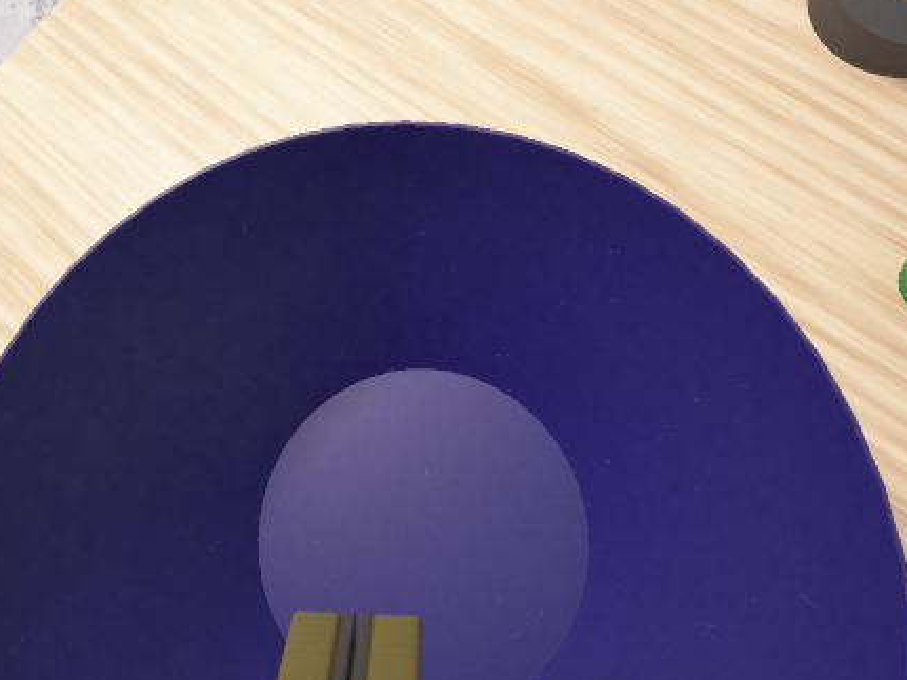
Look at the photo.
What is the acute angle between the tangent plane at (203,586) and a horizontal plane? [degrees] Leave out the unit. 53
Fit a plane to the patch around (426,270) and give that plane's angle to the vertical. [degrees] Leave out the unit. 35
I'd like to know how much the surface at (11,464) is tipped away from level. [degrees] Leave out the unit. 62
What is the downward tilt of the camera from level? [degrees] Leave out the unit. 77
